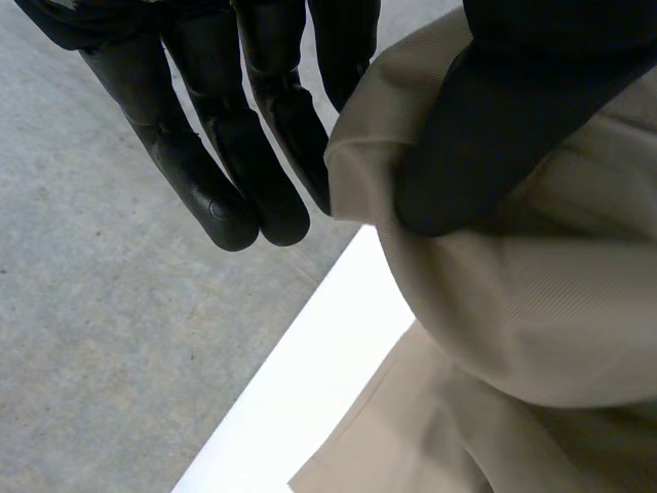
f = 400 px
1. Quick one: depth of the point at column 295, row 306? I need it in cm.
approximately 68.3 cm
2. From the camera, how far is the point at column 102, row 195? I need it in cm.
approximately 56.5 cm
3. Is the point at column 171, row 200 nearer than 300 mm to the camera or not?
no
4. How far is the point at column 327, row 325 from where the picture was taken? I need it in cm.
approximately 59.5 cm
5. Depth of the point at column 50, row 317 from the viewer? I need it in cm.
approximately 55.1 cm
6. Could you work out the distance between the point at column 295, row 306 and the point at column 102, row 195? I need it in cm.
approximately 33.6 cm
